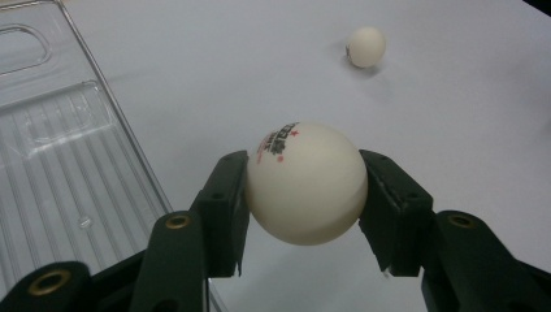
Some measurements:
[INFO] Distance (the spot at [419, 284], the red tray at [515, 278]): no red tray visible
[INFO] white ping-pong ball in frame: true
